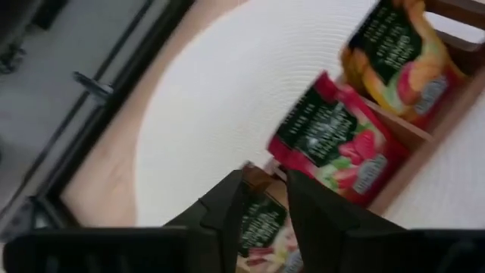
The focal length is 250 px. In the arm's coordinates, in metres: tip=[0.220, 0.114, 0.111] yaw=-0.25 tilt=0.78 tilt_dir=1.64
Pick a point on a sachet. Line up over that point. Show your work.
Sachet: at (261, 227)
Going straight down, the gripper lands at: (296, 208)
Error right in the picture ≈ -0.016 m
Error up in the picture ≈ -0.017 m
Picture right, in the arm's axes = (cos(yaw), sin(yaw)) = (cos(-0.25), sin(-0.25)) = (0.969, -0.247)
Picture up, in the arm's axes = (-sin(yaw), cos(yaw)) = (0.247, 0.969)
Move = error right × picture right + error up × picture up = -0.016 × (0.969, -0.247) + (-0.017) × (0.247, 0.969) = (-0.020, -0.013) m
New position = tip + move = (0.220, 0.114) + (-0.020, -0.013) = (0.200, 0.101) m
Distance to move = √((-0.020)² + (-0.013)²) = 0.024 m
Lined up before moving (within 0.02 m)? 0.024 ≥ 0.02, so no
